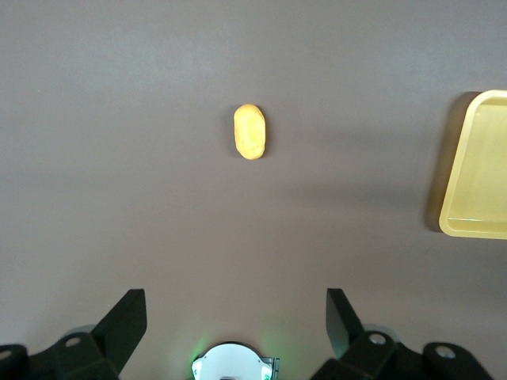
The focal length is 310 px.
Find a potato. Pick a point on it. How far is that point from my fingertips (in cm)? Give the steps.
Where the fingertips would meet: pixel (236, 309), depth ≈ 16.4 cm
Potato: pixel (249, 131), depth ≈ 51.3 cm
Forward = object depth - fingertip depth = 51.3 - 16.4 = 34.9 cm
Right of the fingertips ≈ 0.0 cm
Down from the fingertips ≈ -16.5 cm
Total distance = √(forward² + right² + down²) = √(34.9² + 0.0² + (-16.5)²) = 38.6 cm
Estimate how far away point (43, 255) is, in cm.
67.1
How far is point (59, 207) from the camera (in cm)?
63.2
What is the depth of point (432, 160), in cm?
55.8
